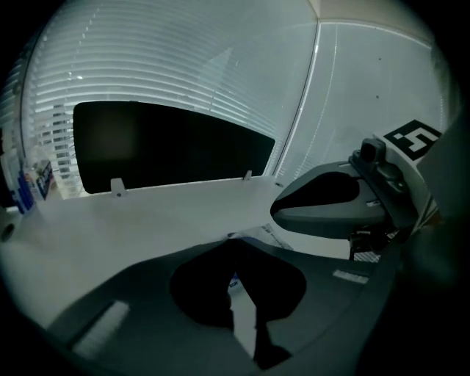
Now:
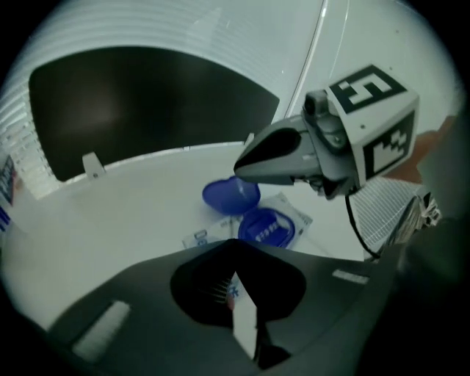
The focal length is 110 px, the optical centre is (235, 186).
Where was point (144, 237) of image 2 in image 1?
[155, 246]
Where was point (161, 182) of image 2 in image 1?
[172, 208]
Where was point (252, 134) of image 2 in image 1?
[249, 171]
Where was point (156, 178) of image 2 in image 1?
[168, 204]
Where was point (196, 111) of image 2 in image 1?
[204, 154]
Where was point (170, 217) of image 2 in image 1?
[176, 235]
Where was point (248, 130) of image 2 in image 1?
[247, 168]
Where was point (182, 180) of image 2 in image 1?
[188, 208]
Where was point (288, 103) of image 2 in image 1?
[286, 142]
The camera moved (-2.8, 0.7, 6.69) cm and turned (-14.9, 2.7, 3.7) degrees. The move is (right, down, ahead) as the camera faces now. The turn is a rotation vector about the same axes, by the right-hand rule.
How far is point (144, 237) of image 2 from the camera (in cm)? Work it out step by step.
Same point in image 1: (155, 246)
Lens distortion: too large to triangulate
Estimated depth ≈ 11.8 cm
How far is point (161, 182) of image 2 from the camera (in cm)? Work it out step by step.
Same point in image 1: (172, 208)
Lens distortion: too large to triangulate
Estimated depth ≈ 19.3 cm
